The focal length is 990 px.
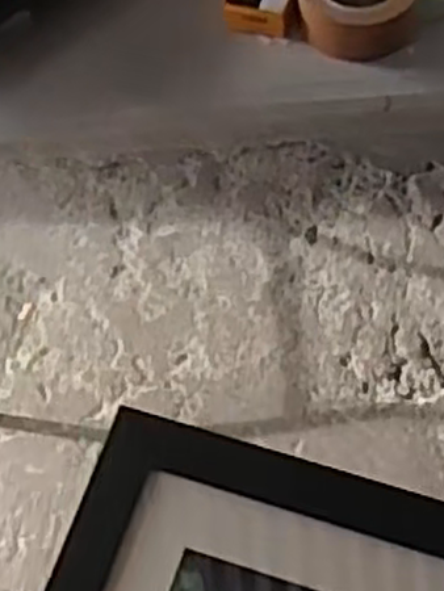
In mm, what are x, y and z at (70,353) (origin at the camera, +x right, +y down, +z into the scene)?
(-246, 97, 1652)

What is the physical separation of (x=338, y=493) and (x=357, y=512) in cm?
1.4

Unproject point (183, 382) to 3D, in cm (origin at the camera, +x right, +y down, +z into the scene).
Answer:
(-6.1, 14.1, 160.2)

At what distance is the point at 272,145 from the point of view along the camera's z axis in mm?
1828

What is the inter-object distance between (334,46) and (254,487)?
1.958 ft

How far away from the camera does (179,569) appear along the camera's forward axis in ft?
1.582

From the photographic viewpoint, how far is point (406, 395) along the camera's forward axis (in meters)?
1.559

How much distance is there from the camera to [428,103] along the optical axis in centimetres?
93.6

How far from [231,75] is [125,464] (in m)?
0.619

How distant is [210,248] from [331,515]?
1271 mm

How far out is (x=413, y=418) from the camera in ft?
5.040

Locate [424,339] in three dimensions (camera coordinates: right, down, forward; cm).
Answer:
(33.7, 7.3, 161.9)

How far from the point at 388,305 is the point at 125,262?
0.460 meters

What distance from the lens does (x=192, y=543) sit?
1.595 ft

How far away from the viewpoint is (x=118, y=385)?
161.2 centimetres

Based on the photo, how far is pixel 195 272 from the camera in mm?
1710

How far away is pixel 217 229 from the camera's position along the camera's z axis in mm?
1755

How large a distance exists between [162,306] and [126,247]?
0.139m
